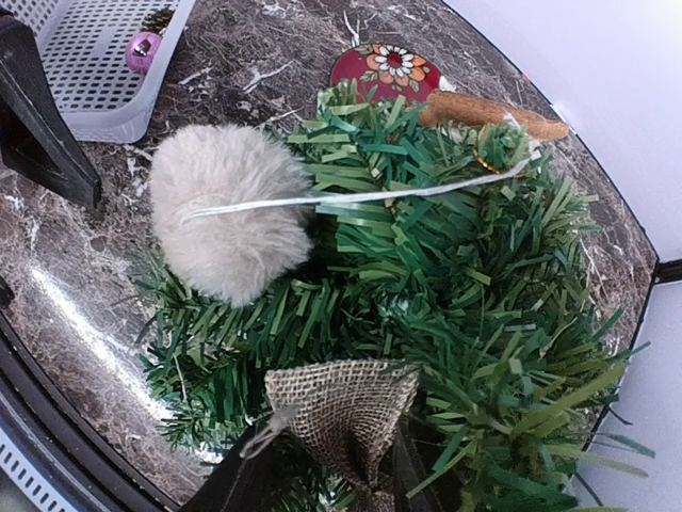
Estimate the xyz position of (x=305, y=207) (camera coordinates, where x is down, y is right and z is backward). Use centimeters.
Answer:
(-1.4, -0.7, -10.4)

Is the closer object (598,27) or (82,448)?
(82,448)

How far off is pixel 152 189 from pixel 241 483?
0.085 m

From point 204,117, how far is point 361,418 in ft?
1.102

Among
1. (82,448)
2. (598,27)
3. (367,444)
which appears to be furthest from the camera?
(598,27)

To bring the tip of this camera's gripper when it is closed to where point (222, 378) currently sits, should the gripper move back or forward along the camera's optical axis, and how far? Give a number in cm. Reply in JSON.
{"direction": "forward", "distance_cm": 3.3}

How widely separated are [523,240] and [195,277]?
98 millimetres

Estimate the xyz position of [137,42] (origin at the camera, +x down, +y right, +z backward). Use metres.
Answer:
(-0.216, -0.195, -0.289)

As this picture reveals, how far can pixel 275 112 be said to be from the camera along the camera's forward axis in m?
0.358

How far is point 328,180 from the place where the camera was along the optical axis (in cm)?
10.1

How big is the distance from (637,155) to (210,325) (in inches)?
25.35

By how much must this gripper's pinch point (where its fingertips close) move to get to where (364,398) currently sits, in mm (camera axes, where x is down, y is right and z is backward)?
(-13, 9, -1)

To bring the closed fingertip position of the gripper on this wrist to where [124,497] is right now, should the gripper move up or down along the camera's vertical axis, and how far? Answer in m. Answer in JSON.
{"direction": "down", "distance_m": 0.173}

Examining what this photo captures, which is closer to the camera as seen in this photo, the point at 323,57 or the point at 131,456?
the point at 131,456

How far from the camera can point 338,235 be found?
0.116 m

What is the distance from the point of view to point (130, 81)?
321 millimetres

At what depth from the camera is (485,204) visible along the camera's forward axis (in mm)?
83

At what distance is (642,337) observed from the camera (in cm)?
45.3

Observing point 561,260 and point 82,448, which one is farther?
point 82,448

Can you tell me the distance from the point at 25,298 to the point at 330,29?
45.6 centimetres

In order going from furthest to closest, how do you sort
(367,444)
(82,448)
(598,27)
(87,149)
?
(598,27) > (87,149) > (82,448) > (367,444)

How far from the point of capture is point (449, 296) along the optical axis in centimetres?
10.2

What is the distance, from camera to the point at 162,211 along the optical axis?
96mm

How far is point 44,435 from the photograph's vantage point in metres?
0.243

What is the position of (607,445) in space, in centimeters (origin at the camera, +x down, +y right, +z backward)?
(28.0, 41.2, -38.3)

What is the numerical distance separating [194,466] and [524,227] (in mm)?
321

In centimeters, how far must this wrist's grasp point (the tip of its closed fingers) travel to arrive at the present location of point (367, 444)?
1.0
